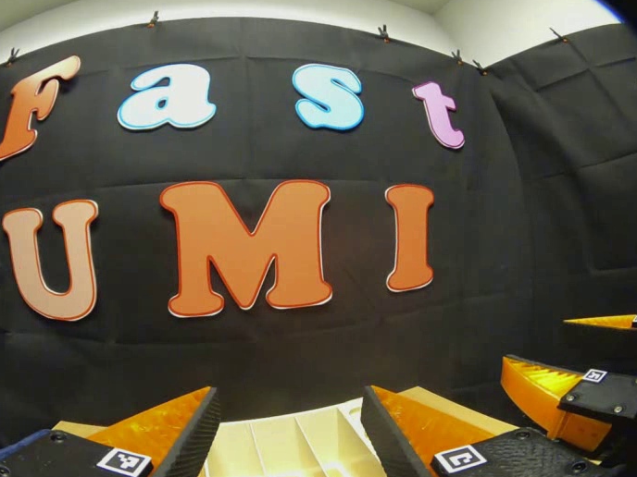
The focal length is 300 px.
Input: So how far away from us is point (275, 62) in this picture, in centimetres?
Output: Roughly 67.4cm.
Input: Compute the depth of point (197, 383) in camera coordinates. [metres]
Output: Roughly 0.601m.
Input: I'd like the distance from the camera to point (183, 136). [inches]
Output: Roughly 23.5in.
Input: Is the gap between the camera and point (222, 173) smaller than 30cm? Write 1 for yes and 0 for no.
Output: 0
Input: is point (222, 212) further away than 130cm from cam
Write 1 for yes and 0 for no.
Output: 0
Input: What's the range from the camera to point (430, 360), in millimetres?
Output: Roughly 846mm.
